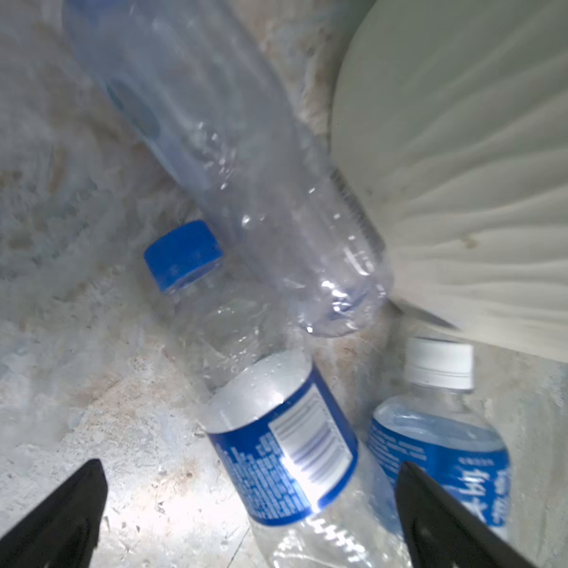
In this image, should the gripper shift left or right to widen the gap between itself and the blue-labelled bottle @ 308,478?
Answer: left
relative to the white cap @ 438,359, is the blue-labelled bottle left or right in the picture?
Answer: left
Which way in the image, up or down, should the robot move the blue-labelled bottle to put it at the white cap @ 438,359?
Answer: up
